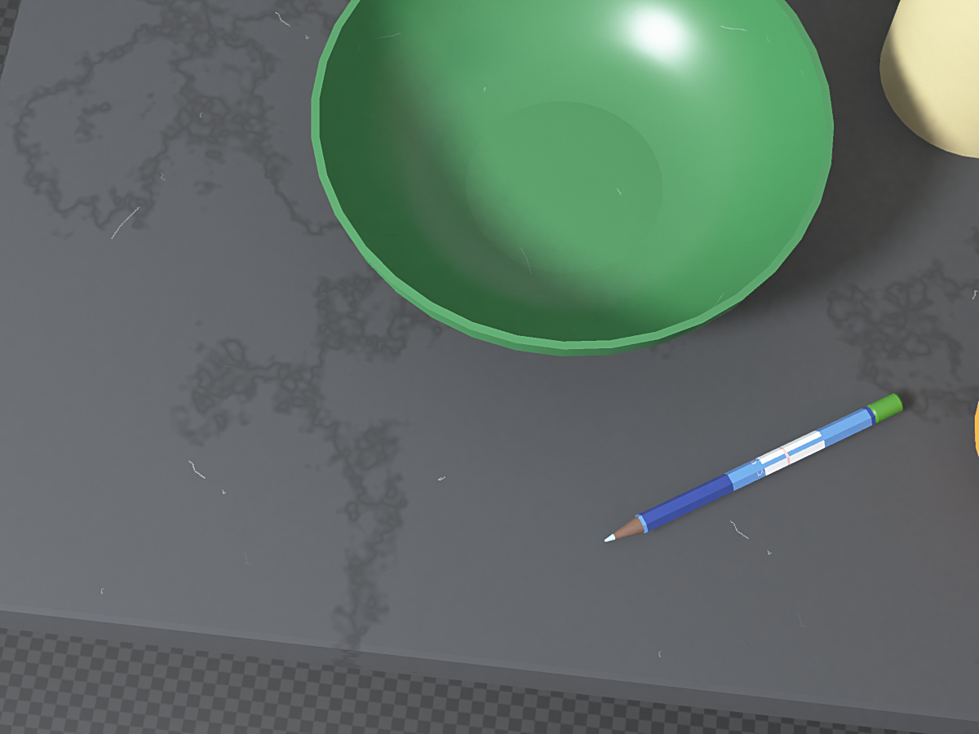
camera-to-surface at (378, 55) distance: 27.4 inches
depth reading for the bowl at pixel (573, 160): 28.1 inches
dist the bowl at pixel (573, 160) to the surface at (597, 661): 8.0 inches
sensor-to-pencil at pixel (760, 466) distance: 25.9 inches
